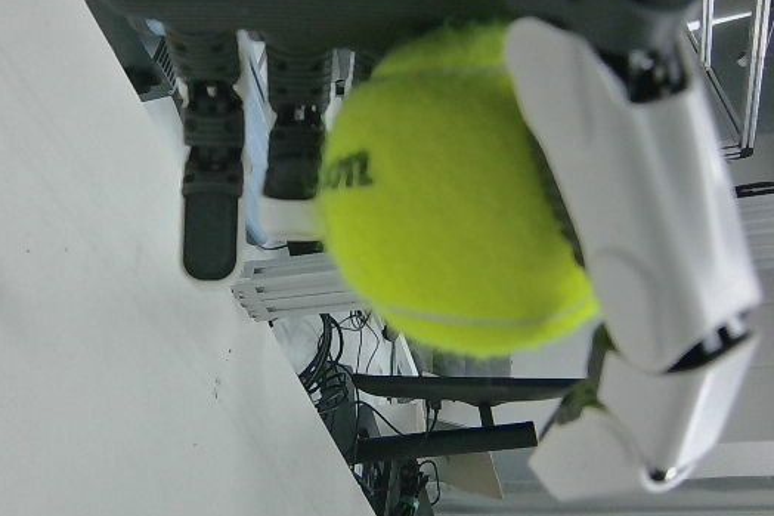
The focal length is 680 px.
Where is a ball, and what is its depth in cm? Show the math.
Position in the image: (440, 226)
Edge pixels: (388, 57), (488, 355)
Span in the image = √((488 - 388)² + (355 - 57)²) = 314 px
Physical span ≈ 5.1 cm
Distance from the camera = focal length · physical span / span in the image = 680 · 5.1 / 314 = 11.0 cm
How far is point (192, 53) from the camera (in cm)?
15.6
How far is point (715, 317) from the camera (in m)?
0.08
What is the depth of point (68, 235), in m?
0.45
